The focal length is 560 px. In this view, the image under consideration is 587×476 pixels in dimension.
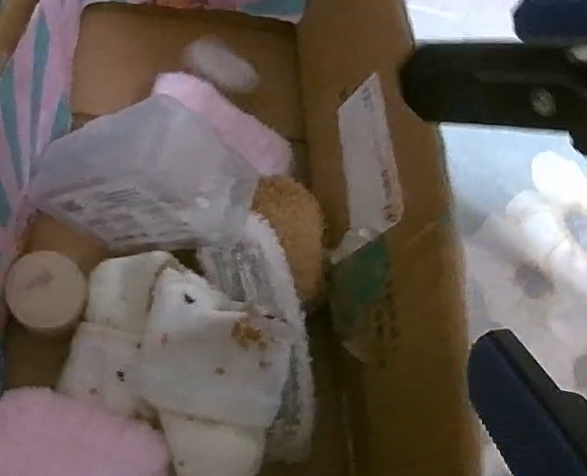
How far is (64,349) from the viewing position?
233 mm

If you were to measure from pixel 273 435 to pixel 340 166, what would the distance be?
0.13m

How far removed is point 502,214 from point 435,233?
0.499ft

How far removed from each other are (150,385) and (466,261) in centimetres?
19.3

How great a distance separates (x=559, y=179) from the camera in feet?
1.18

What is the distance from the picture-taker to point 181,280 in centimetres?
21.6

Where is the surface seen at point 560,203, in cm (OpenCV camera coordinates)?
(18.4, -2.1, 35.2)

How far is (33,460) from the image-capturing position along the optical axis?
0.546ft

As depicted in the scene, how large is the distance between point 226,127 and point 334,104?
0.192 ft

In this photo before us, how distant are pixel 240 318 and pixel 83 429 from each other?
7.1cm

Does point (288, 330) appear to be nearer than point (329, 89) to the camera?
Yes

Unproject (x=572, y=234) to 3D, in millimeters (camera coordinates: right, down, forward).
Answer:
(189, 0, 344)

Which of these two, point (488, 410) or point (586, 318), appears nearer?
point (488, 410)

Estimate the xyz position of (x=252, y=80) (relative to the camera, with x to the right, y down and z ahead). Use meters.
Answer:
(-0.023, -0.091, 0.315)

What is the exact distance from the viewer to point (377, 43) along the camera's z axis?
0.820 feet

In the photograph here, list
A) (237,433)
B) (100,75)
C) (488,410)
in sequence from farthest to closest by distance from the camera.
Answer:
(100,75), (237,433), (488,410)

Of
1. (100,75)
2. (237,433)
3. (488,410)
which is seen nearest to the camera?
(488,410)

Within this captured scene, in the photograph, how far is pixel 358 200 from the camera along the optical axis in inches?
10.14

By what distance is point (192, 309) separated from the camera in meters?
0.21

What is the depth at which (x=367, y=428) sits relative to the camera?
0.24 meters

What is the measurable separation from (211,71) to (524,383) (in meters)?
0.27

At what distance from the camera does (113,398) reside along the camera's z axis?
20.5 centimetres

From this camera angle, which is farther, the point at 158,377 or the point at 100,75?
the point at 100,75
